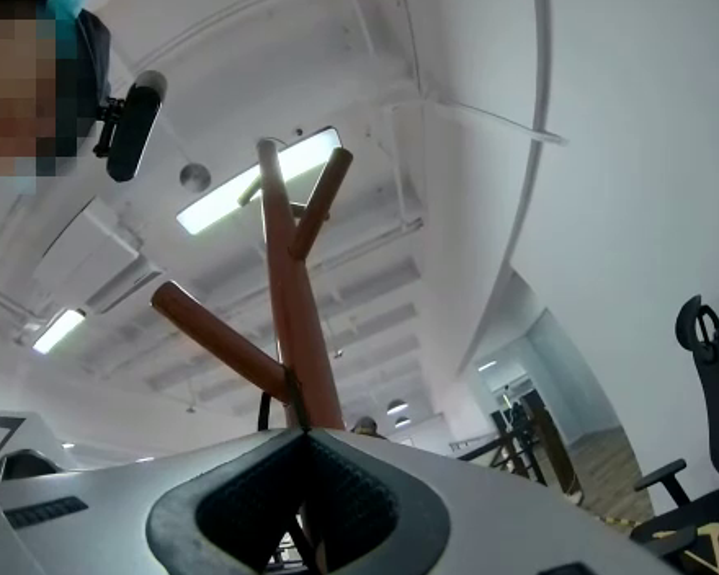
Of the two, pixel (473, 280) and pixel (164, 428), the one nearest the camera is pixel (473, 280).
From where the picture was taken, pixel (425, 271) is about 3.68 meters away.
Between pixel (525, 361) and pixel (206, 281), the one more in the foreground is pixel (206, 281).
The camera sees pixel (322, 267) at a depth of 3.03 meters.
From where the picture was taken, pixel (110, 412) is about 2.48 meters away.
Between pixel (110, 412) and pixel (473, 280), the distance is 5.53 meters.
